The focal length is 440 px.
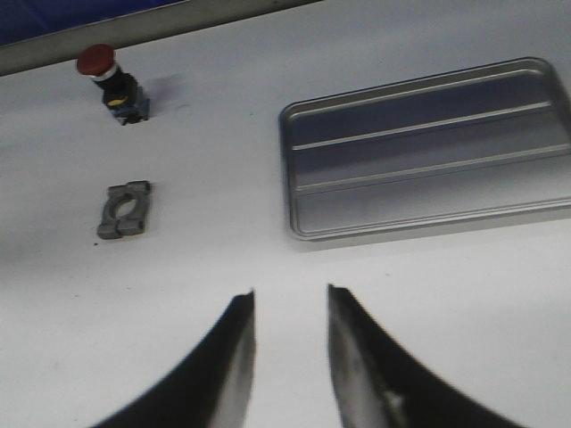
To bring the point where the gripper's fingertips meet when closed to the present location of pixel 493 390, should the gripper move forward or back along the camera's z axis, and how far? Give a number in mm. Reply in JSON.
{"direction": "forward", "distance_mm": 155}

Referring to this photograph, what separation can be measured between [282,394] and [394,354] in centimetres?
24.1

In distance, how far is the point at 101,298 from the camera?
36.9 centimetres

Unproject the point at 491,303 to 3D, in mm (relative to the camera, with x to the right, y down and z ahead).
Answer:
(140, 67, 298)

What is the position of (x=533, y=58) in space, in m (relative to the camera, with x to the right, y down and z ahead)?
(0.217, -0.126, 0.384)

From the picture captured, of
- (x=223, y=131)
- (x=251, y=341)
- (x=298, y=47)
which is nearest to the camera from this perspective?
(x=251, y=341)

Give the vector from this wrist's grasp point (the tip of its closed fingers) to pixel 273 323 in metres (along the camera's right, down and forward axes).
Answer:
(-0.010, 0.056, 0.209)

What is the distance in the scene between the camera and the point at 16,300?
388 mm

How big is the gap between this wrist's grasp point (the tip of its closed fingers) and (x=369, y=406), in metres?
0.047

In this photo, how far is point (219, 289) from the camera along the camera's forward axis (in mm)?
349

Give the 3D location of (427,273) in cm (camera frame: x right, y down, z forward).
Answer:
(10.5, 5.0, 31.8)

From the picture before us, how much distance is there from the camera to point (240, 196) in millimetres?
392

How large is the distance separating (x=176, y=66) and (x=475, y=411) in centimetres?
50.1

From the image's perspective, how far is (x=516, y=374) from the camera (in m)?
0.273

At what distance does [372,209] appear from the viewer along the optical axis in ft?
1.157

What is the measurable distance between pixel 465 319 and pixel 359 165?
14.8 centimetres

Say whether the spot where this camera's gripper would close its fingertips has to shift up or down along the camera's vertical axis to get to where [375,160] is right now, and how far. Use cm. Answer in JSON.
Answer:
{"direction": "up", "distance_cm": 6.9}

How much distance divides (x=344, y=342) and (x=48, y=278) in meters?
0.375

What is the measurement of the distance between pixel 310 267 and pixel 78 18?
41.8cm

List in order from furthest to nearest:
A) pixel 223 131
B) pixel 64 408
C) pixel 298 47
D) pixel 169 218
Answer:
pixel 298 47, pixel 223 131, pixel 169 218, pixel 64 408

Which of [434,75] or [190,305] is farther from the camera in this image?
[434,75]

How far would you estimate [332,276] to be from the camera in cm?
33.3

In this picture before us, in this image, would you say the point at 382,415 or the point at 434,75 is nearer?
the point at 382,415

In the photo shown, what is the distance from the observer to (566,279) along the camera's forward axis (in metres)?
0.295

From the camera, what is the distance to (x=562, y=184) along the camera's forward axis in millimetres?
328

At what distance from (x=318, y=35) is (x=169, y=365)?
1.175 ft

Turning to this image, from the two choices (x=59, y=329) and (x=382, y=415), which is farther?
(x=59, y=329)
